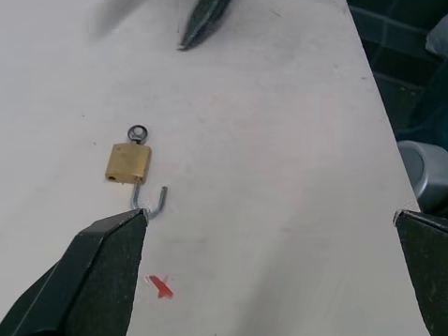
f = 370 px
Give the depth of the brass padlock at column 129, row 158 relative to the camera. 21.9 cm.
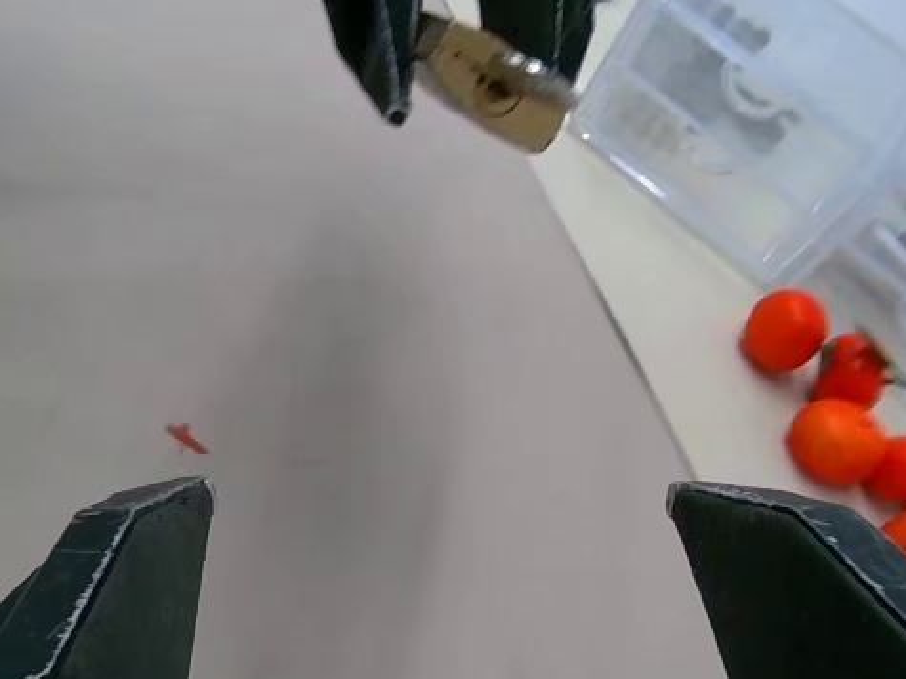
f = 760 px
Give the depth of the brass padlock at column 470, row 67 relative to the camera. 11.6 cm.
